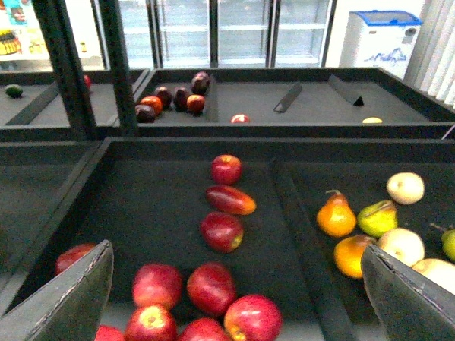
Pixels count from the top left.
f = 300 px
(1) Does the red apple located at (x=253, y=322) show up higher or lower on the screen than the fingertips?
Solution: lower
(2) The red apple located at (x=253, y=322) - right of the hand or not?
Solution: yes
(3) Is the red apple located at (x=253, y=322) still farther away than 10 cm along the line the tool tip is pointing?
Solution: yes
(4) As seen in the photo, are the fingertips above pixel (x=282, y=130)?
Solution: no
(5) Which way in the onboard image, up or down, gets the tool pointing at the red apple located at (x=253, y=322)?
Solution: down
